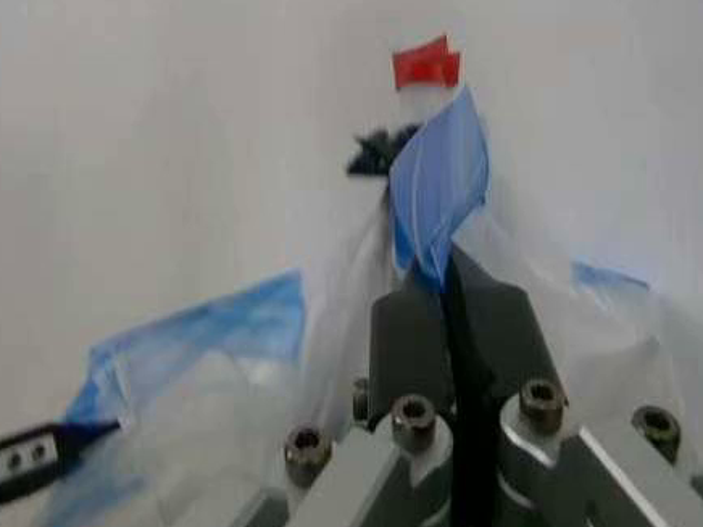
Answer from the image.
**Find which of pixel 666,308 and pixel 231,120 lies farther from the camera.**
Looks like pixel 231,120.

**Find which of pixel 136,315 and the red tape near 424,63 lies farther from the camera.**
Looks like pixel 136,315.

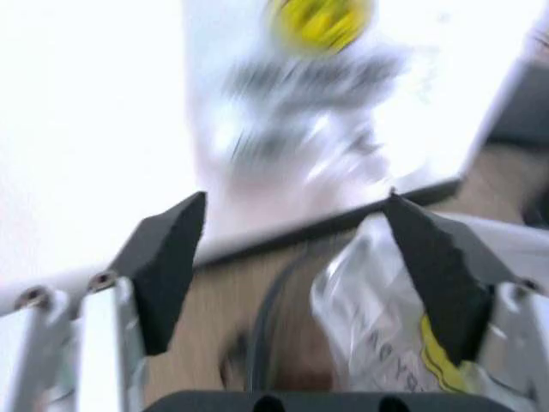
**Find which of pixel 404,104 and pixel 58,115 lies farther from the camera.**
Looks like pixel 404,104.

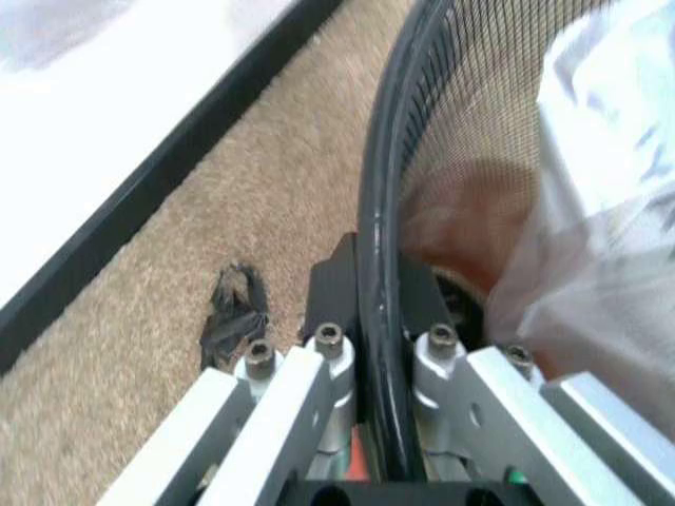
**Find which of pixel 134,74 and the carpet near 265,190 lies farther from the camera.**
Looks like the carpet near 265,190.

